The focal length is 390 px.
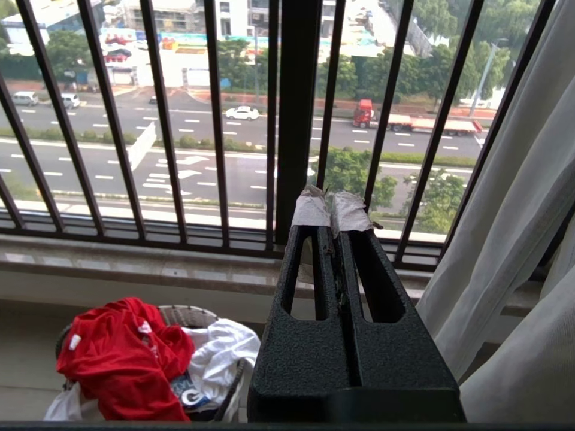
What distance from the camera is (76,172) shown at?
3.373ft

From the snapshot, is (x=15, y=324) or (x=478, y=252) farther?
(x=15, y=324)

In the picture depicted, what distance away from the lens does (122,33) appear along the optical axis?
816 mm

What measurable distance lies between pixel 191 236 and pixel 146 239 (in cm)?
13.1

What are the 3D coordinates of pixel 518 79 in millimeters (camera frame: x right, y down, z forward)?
(490, -290, 807)

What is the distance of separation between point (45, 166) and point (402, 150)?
0.956 meters

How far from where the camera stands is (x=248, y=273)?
1.144m

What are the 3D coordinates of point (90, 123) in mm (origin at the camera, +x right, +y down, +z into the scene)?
(-489, -228, 965)

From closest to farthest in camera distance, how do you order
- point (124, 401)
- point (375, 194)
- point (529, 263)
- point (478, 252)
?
point (529, 263), point (478, 252), point (124, 401), point (375, 194)

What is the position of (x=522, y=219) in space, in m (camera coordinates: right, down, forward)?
(0.260, 0.005, 0.421)

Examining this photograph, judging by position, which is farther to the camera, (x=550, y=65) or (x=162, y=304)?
(x=162, y=304)

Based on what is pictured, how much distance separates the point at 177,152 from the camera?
39.65 inches

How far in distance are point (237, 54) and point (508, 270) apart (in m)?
0.678

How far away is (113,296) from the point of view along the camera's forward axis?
4.024 ft

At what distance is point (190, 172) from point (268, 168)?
0.696ft

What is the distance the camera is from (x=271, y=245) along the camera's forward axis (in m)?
1.149

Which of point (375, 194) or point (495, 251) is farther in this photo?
point (375, 194)

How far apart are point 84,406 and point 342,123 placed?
822 millimetres

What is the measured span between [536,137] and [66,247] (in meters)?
1.235

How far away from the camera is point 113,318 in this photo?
909 mm

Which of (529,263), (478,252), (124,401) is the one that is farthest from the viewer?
(124,401)

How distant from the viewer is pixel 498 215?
46.3 cm

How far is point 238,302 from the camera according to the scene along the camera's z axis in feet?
3.921
